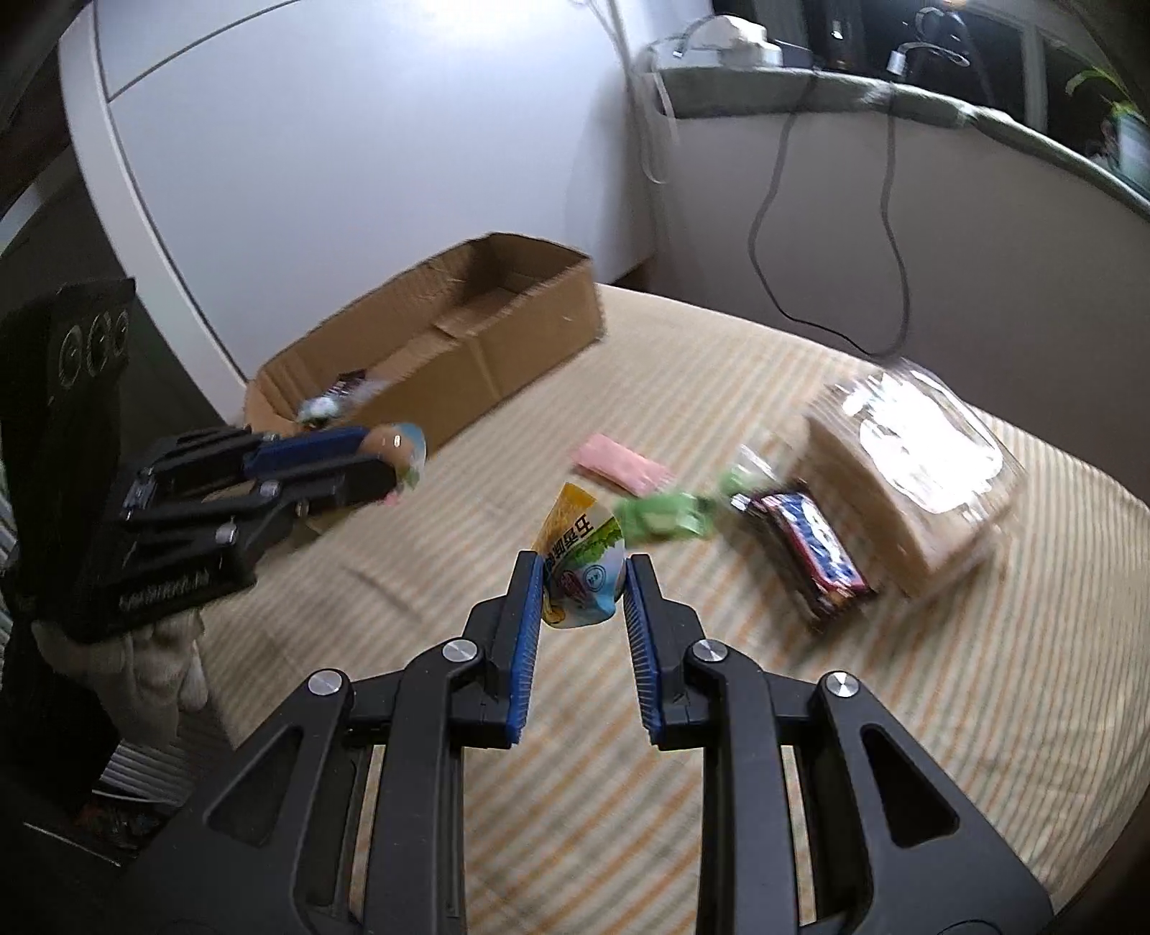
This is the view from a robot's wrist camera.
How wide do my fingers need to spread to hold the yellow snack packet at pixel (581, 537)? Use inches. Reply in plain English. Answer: It measures about 0.9 inches.
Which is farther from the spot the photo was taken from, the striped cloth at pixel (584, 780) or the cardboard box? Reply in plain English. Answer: The cardboard box is the farther one.
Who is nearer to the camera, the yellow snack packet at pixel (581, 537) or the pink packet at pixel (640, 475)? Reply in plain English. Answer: The yellow snack packet, by the look of it.
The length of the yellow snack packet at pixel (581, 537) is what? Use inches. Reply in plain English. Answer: Best guess, 1.6 inches.
